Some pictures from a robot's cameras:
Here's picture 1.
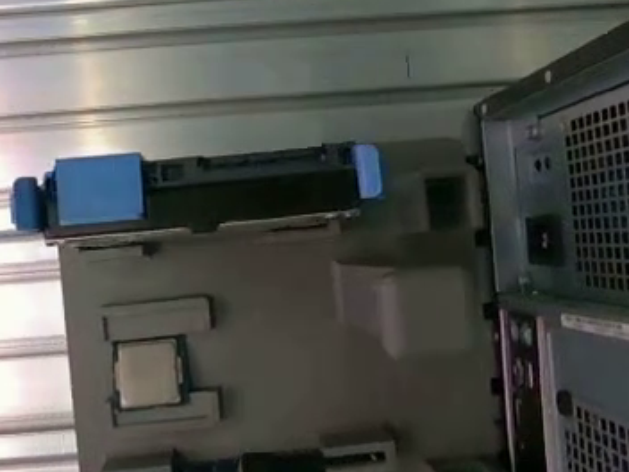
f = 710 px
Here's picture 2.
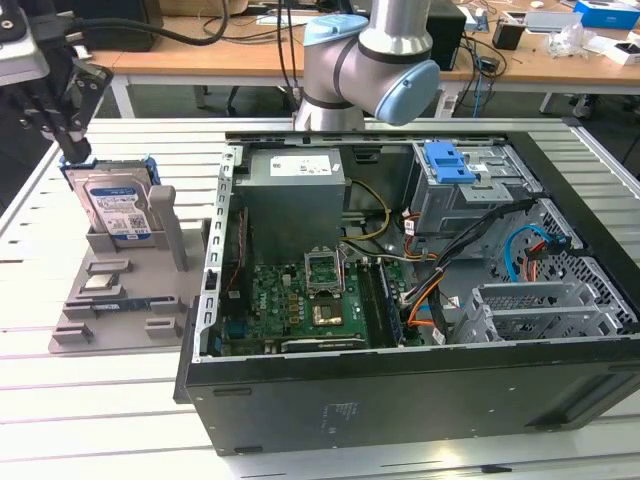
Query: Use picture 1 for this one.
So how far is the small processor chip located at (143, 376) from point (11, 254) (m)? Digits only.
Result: 0.096
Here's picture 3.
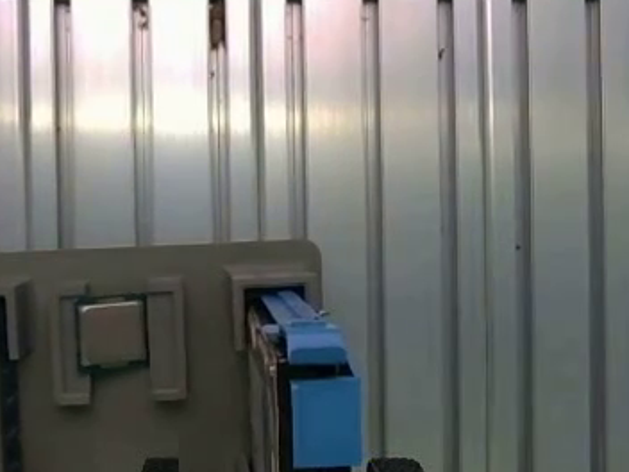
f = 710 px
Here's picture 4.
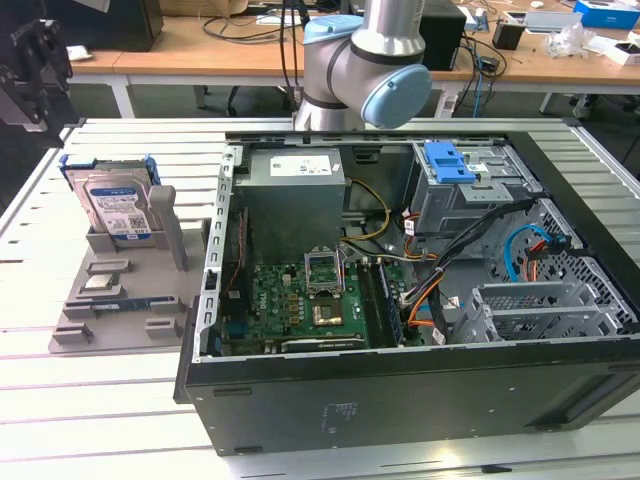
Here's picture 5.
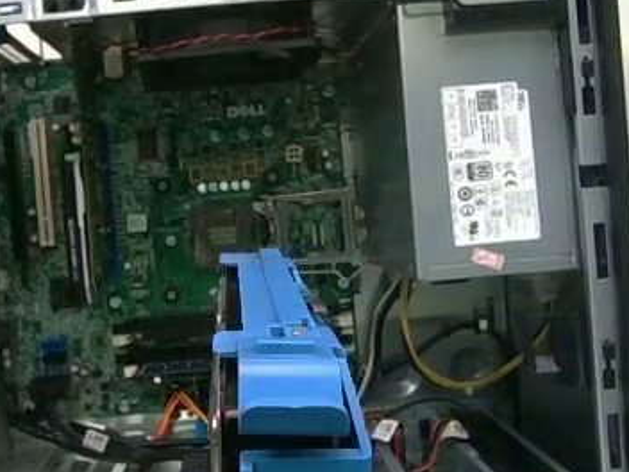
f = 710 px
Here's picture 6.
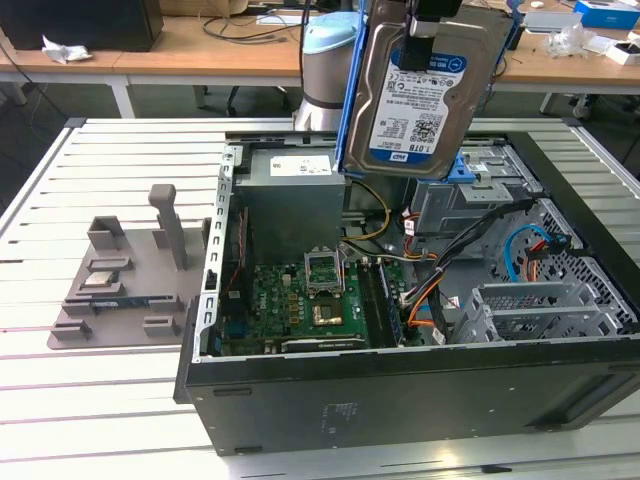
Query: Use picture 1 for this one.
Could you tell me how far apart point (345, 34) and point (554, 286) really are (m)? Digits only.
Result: 0.168
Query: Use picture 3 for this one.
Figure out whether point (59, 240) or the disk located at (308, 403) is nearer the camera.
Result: disk located at (308, 403)
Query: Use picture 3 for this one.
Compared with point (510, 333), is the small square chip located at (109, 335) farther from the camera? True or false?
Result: False.
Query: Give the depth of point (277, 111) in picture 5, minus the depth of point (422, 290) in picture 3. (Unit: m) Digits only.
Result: 0.100
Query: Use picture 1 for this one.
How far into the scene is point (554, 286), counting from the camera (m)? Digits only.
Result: 0.352
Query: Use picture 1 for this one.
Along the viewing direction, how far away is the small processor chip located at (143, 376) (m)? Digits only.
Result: 0.352
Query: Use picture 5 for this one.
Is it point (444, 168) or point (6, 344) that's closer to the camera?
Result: point (444, 168)
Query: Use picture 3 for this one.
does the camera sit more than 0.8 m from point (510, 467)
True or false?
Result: False.
